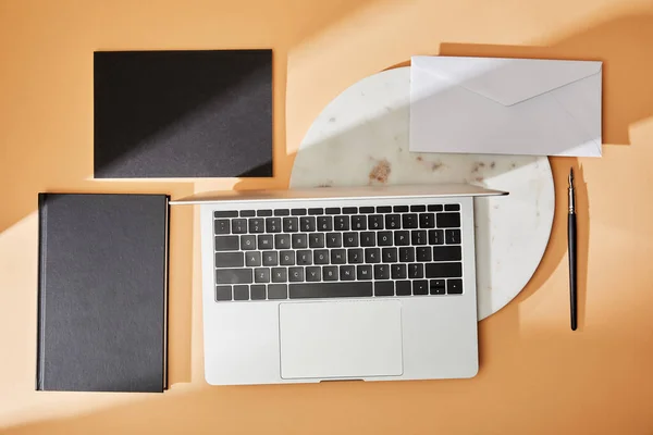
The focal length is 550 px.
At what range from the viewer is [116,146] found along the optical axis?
3.06 ft

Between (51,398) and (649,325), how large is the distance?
1.03m

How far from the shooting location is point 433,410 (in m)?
0.92

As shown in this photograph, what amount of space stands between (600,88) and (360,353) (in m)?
0.60

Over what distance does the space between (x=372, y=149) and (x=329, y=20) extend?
237 millimetres

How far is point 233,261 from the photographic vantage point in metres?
0.86

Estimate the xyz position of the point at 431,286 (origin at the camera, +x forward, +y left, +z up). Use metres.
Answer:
(0.86, -0.17, -0.11)

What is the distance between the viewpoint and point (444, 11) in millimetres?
936

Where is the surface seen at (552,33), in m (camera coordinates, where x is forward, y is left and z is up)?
(0.93, -0.39, 0.31)

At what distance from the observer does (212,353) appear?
2.89 feet

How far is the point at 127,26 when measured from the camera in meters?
0.94

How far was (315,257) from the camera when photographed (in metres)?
0.86

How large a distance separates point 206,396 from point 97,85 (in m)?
0.56

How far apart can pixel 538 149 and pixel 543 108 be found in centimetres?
7

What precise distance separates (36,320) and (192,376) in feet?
0.94

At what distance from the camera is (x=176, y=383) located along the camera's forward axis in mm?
930

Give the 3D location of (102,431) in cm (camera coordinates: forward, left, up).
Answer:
(93, 38, -36)

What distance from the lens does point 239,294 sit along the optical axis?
0.86 meters
